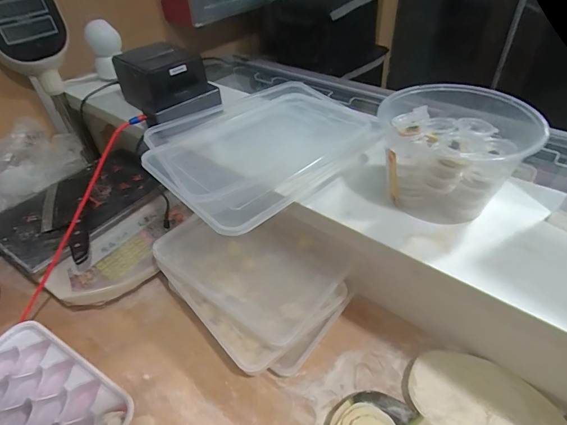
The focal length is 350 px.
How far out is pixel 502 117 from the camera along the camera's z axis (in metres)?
0.415

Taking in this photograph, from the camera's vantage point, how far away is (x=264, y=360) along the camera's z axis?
1.600 feet

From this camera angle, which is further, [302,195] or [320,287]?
[320,287]

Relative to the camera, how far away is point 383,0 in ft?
6.031

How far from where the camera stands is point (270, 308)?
0.517 meters

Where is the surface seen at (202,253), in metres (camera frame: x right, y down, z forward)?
(-0.142, 0.072, 0.624)

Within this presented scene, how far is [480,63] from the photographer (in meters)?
1.662

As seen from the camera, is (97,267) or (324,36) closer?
(97,267)

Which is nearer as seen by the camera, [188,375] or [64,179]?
[188,375]

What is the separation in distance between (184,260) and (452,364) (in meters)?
0.446

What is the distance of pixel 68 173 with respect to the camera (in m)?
0.776

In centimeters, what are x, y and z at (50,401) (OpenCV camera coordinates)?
(-34.4, 28.0, 52.3)

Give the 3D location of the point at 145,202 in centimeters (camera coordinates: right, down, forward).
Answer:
(-27.6, -2.0, 70.9)

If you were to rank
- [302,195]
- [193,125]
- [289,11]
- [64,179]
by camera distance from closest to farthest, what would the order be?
[302,195], [193,125], [64,179], [289,11]

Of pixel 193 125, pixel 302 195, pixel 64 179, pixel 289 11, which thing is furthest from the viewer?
pixel 289 11

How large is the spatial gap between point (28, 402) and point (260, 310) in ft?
1.195

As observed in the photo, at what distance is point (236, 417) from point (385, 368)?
0.776 ft

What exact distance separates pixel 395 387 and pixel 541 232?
0.299 metres

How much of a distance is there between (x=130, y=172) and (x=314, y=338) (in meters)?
0.531

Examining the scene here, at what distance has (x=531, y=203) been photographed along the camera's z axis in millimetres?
423

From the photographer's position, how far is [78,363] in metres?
0.543

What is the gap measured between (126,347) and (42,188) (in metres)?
0.410

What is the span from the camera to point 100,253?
2.127 ft
